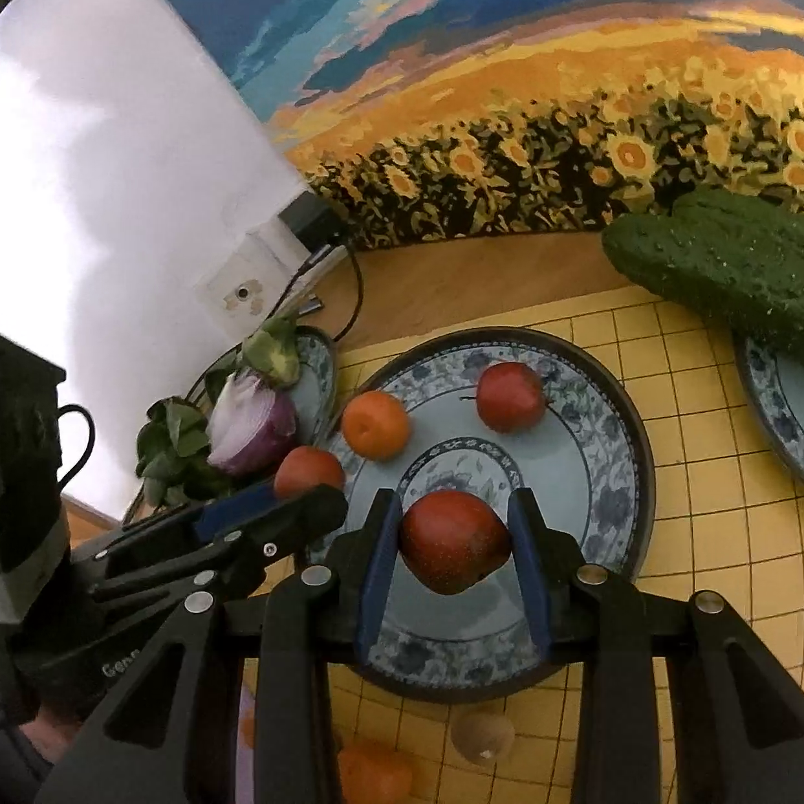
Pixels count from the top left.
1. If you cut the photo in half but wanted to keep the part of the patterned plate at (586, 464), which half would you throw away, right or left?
left
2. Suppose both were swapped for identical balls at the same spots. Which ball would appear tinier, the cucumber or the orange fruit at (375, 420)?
the orange fruit
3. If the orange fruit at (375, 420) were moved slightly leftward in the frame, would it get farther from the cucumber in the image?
yes
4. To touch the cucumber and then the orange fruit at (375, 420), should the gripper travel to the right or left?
left
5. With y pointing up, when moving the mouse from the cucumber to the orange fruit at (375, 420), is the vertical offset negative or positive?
negative
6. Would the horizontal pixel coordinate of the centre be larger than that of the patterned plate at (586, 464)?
no
